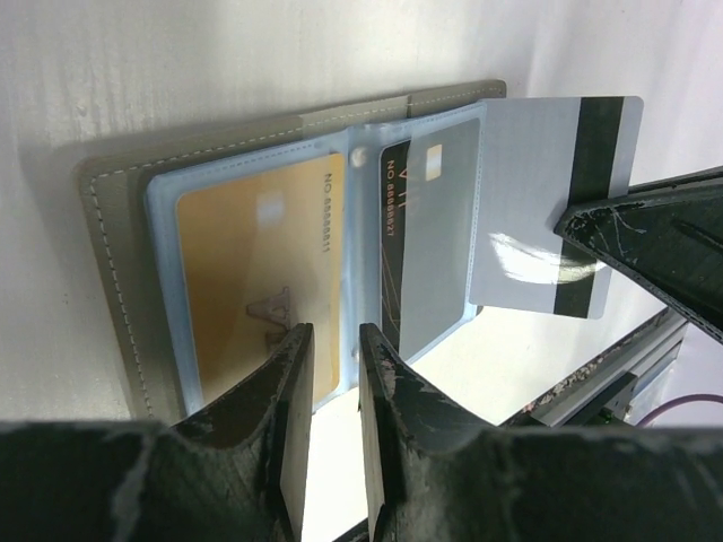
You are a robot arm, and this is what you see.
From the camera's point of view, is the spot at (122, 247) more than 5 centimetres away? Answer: yes
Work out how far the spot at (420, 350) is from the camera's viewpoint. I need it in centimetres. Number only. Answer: 19.4
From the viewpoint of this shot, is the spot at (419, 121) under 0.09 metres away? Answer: no
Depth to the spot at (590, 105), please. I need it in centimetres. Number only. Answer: 16.6
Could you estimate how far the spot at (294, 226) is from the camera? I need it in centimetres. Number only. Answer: 13.3
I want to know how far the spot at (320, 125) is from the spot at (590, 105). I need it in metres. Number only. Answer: 0.095
